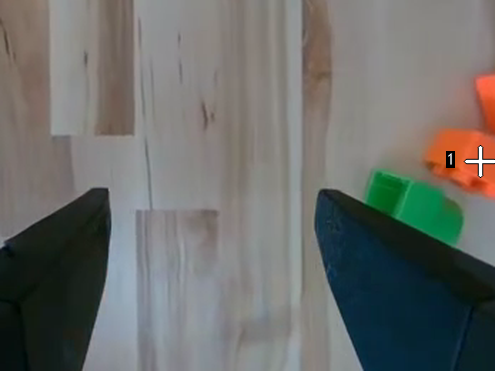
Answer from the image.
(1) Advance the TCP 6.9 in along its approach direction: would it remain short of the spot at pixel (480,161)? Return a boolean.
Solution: false
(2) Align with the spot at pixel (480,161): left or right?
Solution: right
